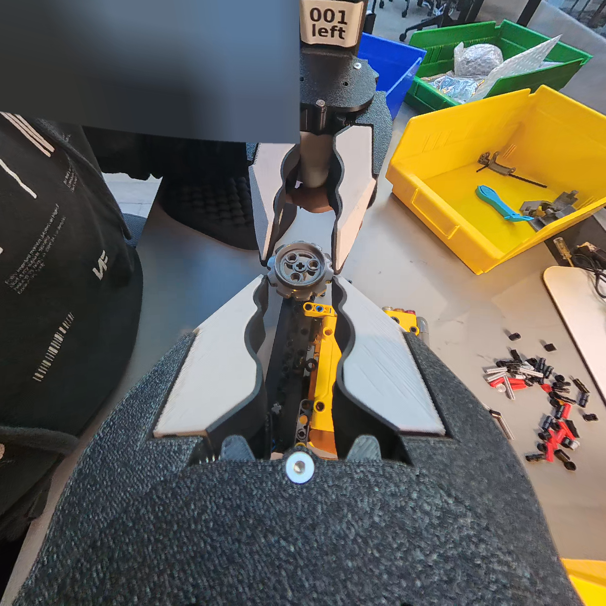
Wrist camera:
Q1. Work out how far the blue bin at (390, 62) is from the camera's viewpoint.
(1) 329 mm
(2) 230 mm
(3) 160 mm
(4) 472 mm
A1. (4) 472 mm

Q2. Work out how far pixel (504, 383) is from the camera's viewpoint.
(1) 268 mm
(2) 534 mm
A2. (1) 268 mm

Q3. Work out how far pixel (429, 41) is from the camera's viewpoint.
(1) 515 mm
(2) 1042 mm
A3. (1) 515 mm

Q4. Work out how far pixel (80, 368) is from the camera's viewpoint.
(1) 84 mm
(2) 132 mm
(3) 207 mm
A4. (3) 207 mm

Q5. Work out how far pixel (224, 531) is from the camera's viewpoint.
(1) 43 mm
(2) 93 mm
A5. (1) 43 mm

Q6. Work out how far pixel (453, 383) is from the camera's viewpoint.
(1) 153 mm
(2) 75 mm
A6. (2) 75 mm

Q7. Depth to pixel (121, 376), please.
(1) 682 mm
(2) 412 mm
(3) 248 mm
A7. (3) 248 mm

